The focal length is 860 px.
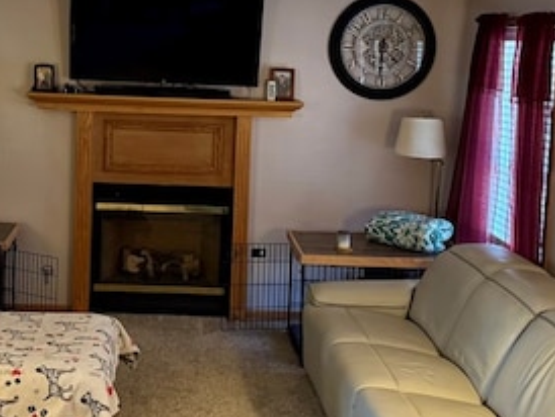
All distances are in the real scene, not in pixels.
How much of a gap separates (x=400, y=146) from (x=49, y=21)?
2407 mm

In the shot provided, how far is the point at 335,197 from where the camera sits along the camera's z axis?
5.91 m

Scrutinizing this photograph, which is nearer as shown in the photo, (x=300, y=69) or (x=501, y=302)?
(x=501, y=302)

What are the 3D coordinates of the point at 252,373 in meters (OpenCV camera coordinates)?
(-0.15, 0.93, 4.98)

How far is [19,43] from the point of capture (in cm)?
541

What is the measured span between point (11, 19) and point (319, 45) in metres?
2.04

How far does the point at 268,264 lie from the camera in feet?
19.4

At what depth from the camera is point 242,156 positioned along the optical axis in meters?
5.66

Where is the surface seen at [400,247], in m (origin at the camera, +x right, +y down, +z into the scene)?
(0.74, 0.23, 5.39)

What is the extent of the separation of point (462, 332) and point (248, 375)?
131 cm

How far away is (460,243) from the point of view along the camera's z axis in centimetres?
523

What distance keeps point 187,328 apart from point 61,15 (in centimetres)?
220

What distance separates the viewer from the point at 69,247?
5698mm

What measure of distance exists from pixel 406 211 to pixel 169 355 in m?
1.91

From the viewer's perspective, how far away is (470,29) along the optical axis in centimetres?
573

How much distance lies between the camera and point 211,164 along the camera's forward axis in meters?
5.69

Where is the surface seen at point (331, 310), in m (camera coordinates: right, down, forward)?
(0.28, 0.55, 4.76)

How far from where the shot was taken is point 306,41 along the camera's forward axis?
224 inches

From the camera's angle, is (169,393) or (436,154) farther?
(436,154)

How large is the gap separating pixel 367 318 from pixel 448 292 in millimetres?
448
